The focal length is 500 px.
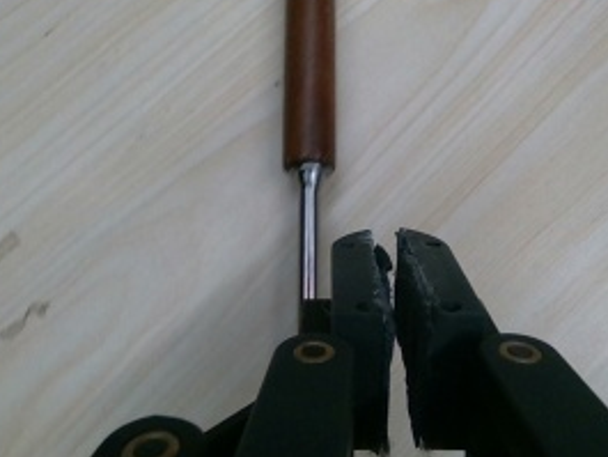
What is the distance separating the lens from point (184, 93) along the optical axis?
18.4 cm

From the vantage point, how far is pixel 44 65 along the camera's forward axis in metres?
0.19

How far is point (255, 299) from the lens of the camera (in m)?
0.16

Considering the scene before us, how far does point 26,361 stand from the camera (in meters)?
0.17

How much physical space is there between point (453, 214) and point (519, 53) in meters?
0.06

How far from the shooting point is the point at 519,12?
0.578 ft

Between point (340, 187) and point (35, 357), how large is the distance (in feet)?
0.38

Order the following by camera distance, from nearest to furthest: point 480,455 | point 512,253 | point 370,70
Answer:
point 480,455 → point 512,253 → point 370,70

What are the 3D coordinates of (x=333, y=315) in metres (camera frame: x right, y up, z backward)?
(0.005, -0.013, -0.076)

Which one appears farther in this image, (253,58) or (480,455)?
(253,58)

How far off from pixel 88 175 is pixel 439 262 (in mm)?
138

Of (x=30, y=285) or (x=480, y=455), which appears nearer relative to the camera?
(x=480, y=455)

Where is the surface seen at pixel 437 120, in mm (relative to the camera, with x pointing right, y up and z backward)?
(46, 37, -171)

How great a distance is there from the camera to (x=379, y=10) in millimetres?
183

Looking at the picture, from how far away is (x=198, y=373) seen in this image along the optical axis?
161mm

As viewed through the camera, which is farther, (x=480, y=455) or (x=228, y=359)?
(x=228, y=359)

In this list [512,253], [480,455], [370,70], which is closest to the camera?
[480,455]

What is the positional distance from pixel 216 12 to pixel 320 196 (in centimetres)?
8.2

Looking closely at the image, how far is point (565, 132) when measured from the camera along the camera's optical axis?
0.539ft

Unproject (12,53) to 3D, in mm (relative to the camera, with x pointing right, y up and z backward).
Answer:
(-108, 65, -196)

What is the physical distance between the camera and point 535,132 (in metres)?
0.17

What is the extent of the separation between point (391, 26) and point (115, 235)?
12.2cm

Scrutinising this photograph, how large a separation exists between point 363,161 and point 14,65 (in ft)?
0.44
